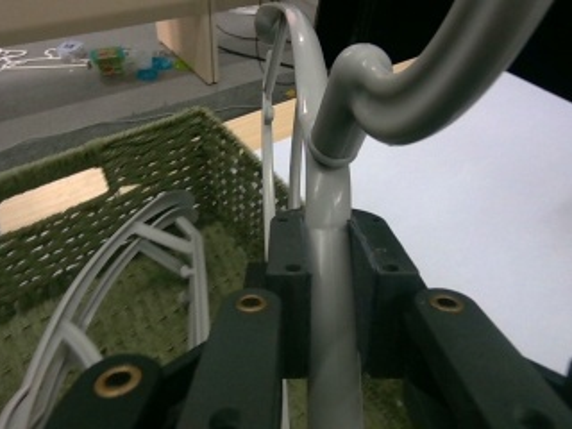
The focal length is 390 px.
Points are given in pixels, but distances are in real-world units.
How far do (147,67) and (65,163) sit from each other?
1.788 meters

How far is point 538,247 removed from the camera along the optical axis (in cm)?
40.6

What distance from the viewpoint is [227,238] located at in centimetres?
37.2

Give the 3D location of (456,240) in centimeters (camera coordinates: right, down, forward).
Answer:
(17.9, 2.7, 40.3)

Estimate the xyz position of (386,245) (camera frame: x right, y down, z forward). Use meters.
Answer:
(0.022, 0.007, 0.086)

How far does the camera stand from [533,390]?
5.0 cm

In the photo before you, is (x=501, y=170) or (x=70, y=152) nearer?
(x=70, y=152)

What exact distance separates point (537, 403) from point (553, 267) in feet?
1.377

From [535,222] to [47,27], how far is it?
1501mm

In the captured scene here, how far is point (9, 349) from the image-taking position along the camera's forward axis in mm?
287

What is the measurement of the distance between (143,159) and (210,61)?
62.40 inches

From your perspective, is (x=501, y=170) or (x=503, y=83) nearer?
(x=501, y=170)

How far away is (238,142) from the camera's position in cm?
29.5

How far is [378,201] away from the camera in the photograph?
433 millimetres

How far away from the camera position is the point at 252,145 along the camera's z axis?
19.68 inches

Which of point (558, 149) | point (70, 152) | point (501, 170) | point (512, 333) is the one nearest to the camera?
point (70, 152)

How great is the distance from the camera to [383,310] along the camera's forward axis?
0.248ft

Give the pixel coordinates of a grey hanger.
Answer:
(329, 188)
